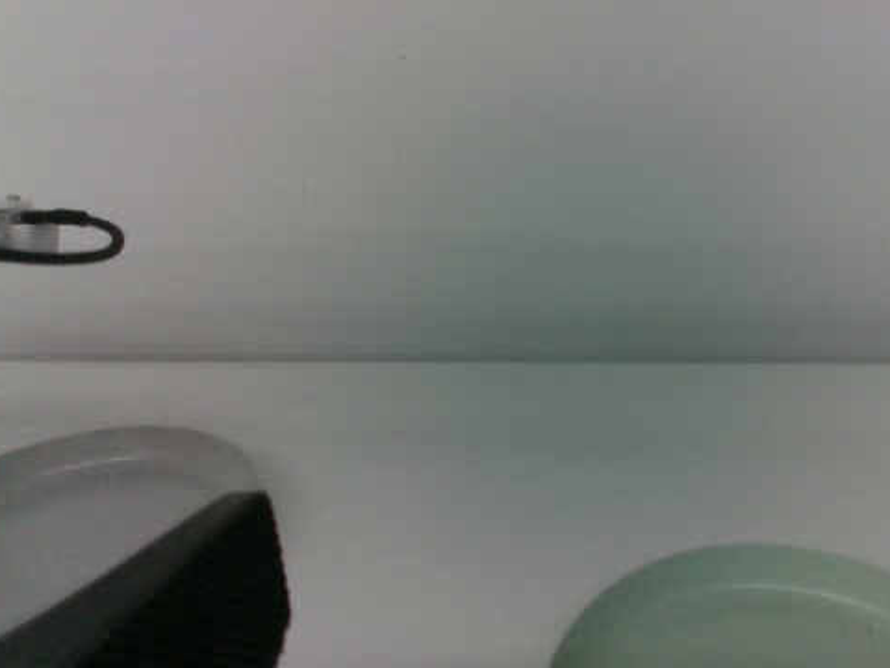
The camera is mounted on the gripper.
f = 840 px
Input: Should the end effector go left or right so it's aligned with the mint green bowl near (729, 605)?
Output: The mint green bowl near (729, 605)? right.
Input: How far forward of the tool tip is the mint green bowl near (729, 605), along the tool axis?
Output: 0.229 meters in the pointing direction.
